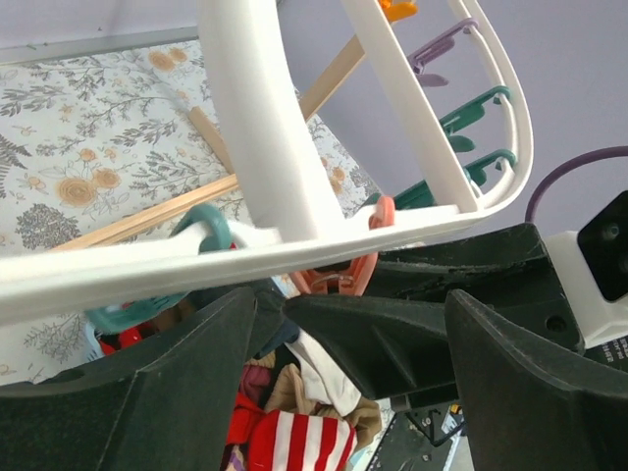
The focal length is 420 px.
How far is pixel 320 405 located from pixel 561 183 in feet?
1.966

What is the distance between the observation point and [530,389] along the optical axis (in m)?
0.073

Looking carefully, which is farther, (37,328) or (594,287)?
(37,328)

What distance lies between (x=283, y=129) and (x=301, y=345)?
1.228ft

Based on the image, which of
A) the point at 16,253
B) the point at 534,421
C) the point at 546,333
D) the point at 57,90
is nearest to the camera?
the point at 534,421

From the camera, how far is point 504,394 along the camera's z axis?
0.282 ft

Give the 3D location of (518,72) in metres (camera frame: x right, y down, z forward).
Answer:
(0.353, -0.282, 0.694)

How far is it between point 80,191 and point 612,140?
0.799m

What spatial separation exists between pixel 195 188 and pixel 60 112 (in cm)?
18.8

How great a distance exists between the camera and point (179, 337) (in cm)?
9.9

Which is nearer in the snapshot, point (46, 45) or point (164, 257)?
point (164, 257)

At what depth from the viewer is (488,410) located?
0.097 metres

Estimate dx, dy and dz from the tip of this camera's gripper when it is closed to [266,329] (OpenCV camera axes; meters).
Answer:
(-0.057, 0.069, 0.259)

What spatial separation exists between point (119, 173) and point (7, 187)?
0.121 m

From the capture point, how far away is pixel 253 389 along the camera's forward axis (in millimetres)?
435

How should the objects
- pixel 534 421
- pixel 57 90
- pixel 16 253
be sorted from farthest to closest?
pixel 57 90
pixel 16 253
pixel 534 421

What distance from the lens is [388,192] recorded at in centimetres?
92.3

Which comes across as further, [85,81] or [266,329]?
[85,81]

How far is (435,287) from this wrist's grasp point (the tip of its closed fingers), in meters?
0.063

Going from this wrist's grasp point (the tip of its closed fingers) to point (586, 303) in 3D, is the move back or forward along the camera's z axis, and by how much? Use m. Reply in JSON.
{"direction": "forward", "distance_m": 0.038}

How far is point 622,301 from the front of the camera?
0.177 meters

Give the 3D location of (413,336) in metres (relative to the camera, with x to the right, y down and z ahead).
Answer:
(0.042, 0.043, 0.175)

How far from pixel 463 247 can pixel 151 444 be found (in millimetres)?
159

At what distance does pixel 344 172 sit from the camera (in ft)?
2.803

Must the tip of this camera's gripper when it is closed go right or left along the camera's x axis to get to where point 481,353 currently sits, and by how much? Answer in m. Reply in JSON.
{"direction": "right", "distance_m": 0.029}

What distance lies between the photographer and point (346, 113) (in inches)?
35.78

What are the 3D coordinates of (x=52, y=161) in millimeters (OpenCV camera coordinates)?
(-313, -89, 537)
